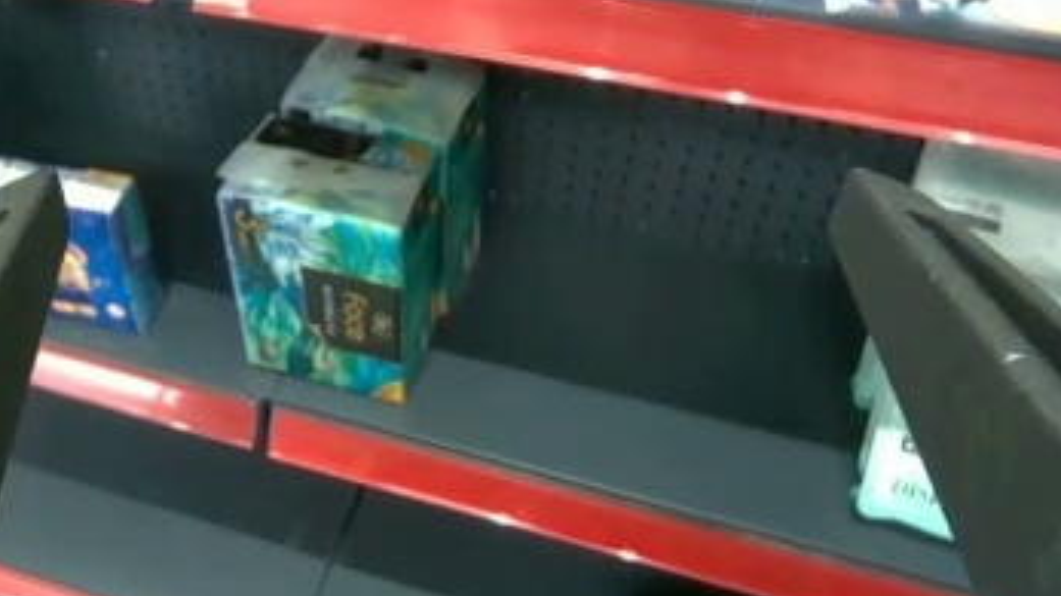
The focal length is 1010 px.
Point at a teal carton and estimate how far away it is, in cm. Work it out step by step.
Location: (343, 258)
Edge pixels: (227, 245), (439, 271)
Size in pixels = √((439 − 227)² + (271 − 245)²) = 214 px
Real size ≈ 15.0 cm
Distance = focal length × real size ÷ size in pixels = 1010 × 15.0 ÷ 214 = 70.8 cm
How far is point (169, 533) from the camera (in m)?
1.01
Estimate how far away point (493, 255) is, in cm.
86.8
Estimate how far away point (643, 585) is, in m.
1.00
